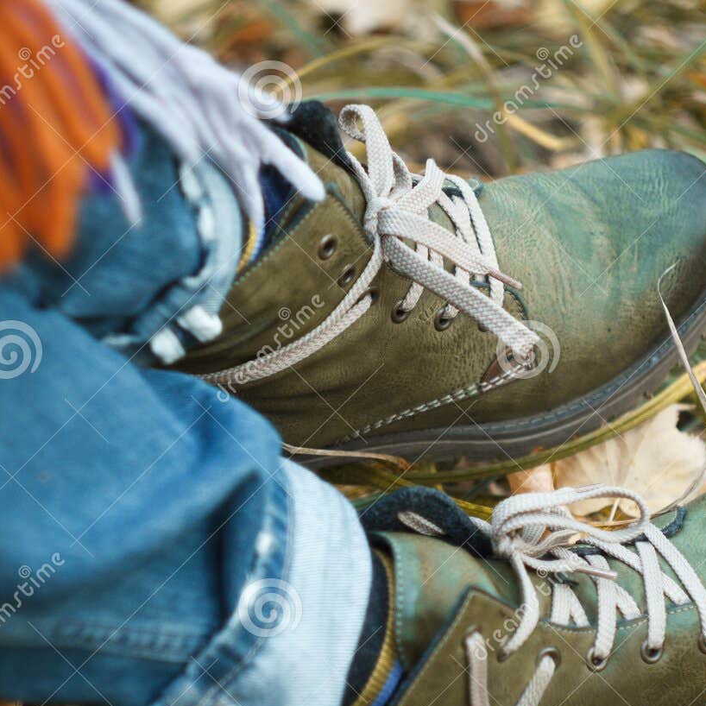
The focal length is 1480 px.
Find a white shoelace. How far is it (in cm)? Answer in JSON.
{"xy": [408, 261], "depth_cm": 60.3}
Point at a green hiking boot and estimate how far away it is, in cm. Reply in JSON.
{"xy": [652, 627], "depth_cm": 57.3}
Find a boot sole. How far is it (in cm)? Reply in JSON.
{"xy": [570, 412], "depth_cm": 67.4}
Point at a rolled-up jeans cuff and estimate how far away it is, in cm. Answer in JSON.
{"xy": [279, 646], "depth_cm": 48.1}
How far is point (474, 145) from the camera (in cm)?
91.6
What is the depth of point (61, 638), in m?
0.47
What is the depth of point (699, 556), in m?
0.60
